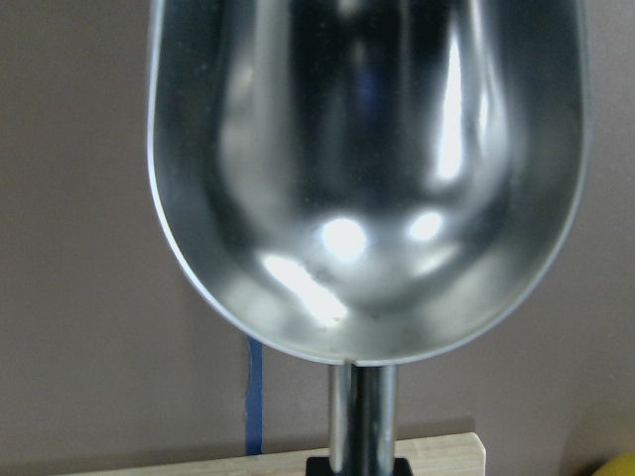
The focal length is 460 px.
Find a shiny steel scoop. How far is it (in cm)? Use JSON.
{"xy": [367, 164], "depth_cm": 12.8}
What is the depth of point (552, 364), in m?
0.279
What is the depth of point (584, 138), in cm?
12.5
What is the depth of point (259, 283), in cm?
12.3
